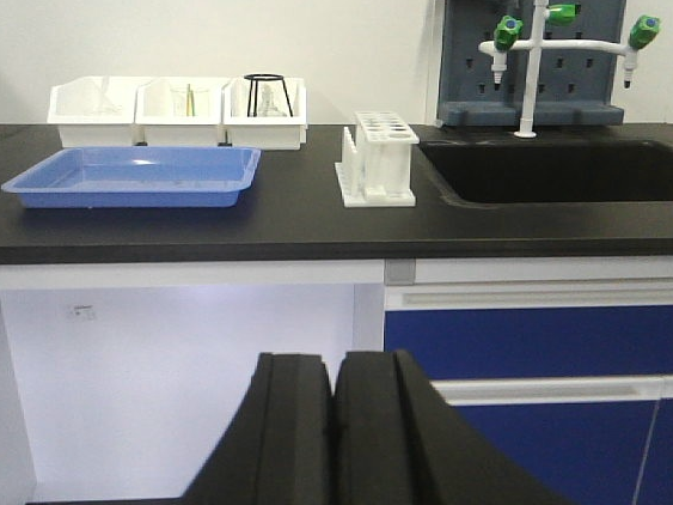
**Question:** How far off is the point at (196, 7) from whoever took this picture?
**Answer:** 1.28 meters.

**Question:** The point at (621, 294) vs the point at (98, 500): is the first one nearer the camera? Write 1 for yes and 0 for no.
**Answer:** 1

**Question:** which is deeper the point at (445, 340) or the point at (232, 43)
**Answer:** The point at (232, 43).

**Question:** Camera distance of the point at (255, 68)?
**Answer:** 1.33 meters.

